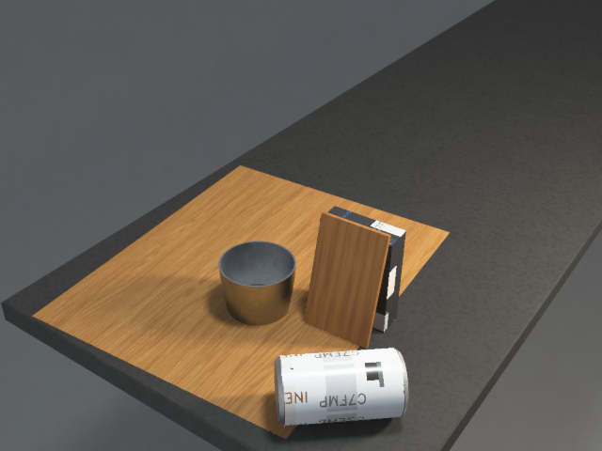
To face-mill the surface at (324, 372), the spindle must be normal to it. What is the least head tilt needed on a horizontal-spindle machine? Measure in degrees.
71
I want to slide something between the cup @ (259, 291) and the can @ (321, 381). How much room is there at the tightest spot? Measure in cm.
9.6
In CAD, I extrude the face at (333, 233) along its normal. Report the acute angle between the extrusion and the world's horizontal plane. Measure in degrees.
13
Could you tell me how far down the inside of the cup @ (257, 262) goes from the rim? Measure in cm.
5.7
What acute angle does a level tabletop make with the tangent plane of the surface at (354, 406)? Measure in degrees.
80
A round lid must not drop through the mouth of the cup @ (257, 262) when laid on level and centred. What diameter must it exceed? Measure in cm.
8.3
